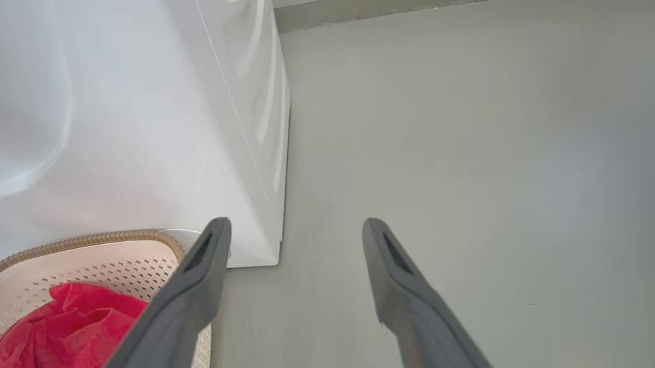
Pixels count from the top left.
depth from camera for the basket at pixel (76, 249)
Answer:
36.6 centimetres
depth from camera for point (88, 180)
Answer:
29.9 centimetres
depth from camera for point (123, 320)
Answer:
36.7 centimetres
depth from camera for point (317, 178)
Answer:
56.2 centimetres
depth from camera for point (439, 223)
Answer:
48.5 centimetres
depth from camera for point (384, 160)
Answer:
57.3 centimetres
